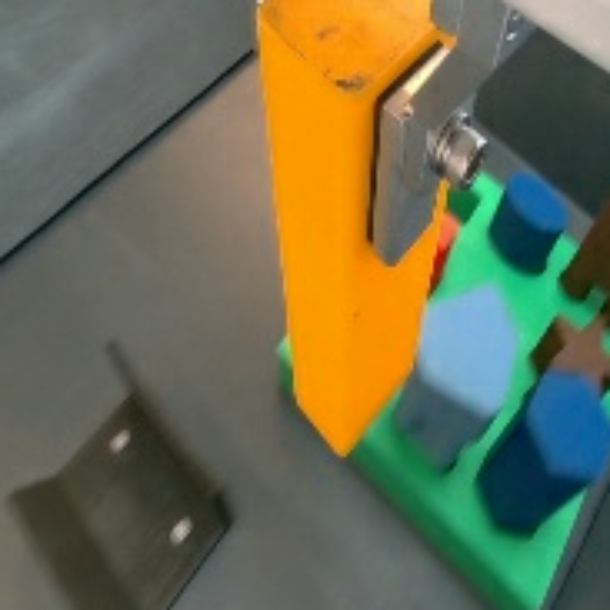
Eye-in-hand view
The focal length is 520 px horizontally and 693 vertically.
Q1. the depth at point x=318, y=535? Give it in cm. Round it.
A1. 41 cm

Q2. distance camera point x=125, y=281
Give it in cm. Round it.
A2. 49 cm

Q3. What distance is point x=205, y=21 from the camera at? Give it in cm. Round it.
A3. 57 cm

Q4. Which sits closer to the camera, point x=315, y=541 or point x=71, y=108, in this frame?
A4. point x=315, y=541

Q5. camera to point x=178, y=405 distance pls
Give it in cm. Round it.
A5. 45 cm

